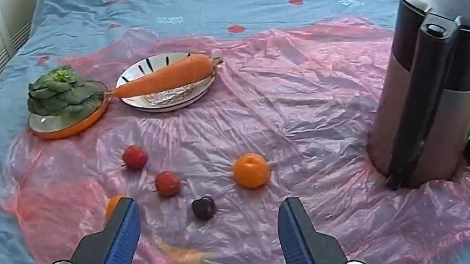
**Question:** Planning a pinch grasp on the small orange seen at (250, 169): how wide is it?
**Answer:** 0.048 m

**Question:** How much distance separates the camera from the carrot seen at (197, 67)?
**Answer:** 0.602 m

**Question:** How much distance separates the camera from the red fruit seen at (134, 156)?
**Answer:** 0.463 m

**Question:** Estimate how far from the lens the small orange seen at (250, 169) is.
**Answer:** 0.409 m

